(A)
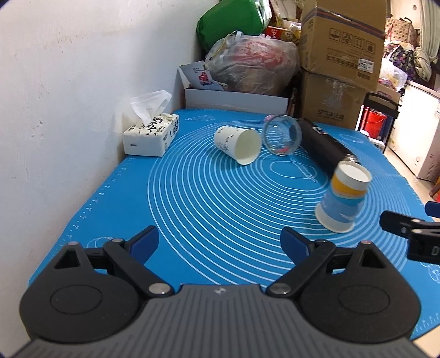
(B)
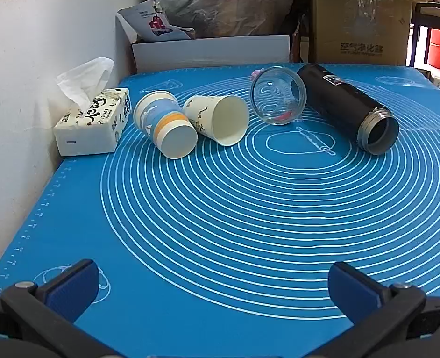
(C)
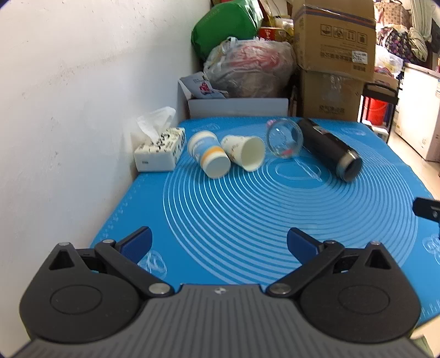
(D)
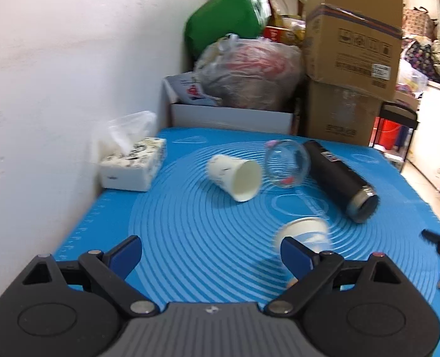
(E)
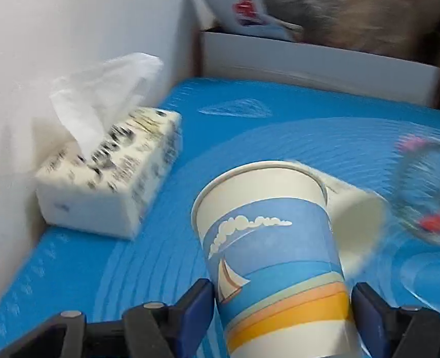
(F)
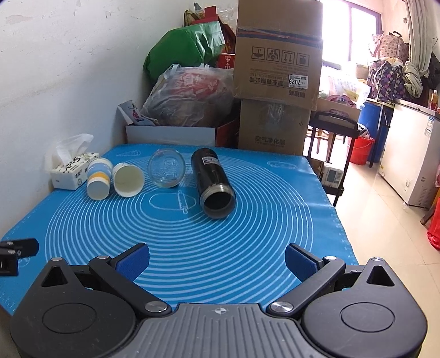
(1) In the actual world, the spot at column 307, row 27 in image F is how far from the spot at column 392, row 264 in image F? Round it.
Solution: 117 cm
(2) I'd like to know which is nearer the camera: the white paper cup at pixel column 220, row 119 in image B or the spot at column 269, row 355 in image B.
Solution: the spot at column 269, row 355 in image B
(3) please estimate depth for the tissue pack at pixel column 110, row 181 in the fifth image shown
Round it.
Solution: 28 cm
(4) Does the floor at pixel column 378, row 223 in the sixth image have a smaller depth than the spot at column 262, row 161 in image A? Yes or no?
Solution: no
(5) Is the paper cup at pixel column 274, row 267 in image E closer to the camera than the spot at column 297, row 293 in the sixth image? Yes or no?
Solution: no
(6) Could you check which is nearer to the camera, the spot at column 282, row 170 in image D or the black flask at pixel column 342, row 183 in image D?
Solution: the black flask at pixel column 342, row 183 in image D
